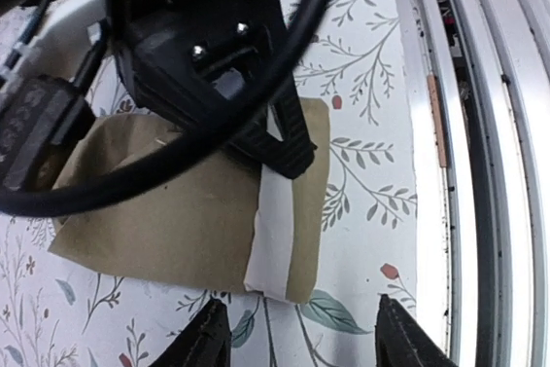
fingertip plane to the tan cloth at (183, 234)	6.0 centimeters
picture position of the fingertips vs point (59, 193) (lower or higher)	Lower
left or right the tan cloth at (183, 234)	Left
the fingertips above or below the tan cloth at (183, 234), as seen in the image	Below
